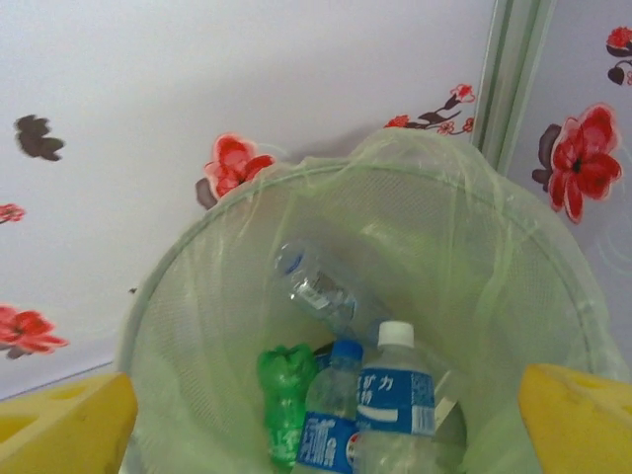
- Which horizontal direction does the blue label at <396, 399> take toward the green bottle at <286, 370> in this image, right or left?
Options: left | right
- left
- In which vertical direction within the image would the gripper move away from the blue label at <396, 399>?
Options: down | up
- up
